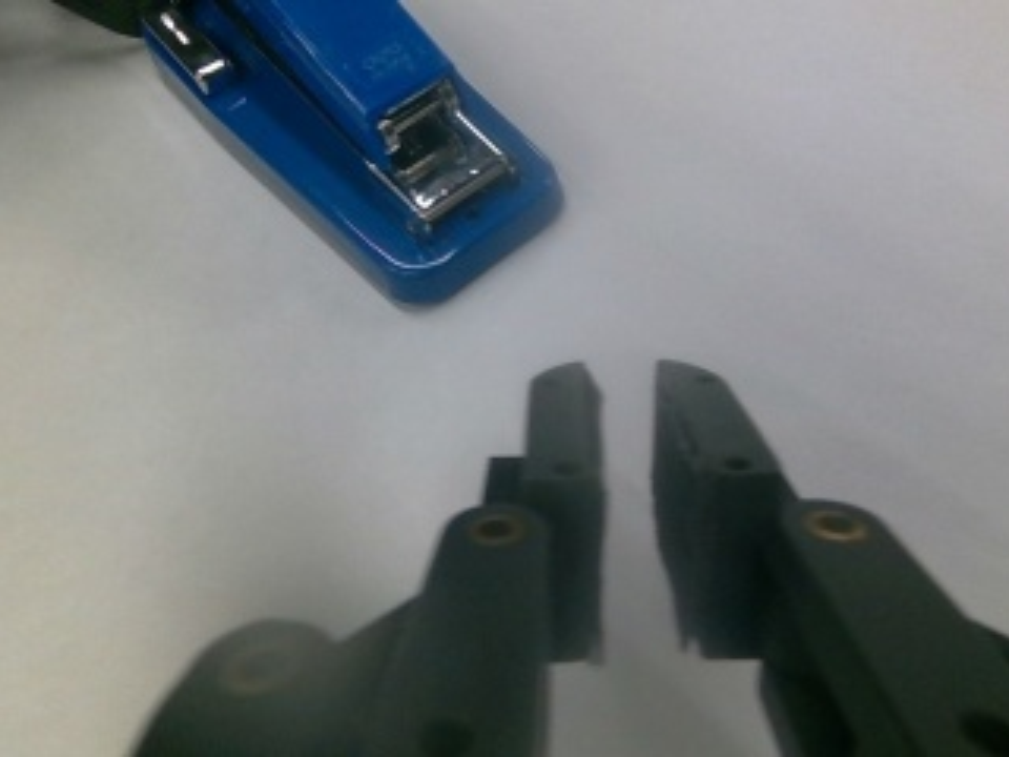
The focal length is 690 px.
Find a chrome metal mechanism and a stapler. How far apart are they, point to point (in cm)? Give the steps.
Chrome metal mechanism: pixel (446, 162), depth ≈ 15.1 cm
Stapler: pixel (323, 86), depth ≈ 14.4 cm
Gap across the image ≈ 2.9 cm
Depth gap = 15.1 − 14.4 = 0.7 cm
Straight-line distance = √(gap across the image² + depth gap²) = √(2.9² + 0.7²) = 3.0 cm
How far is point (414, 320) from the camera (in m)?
0.156
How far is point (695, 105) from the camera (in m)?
0.183
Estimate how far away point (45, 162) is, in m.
0.190
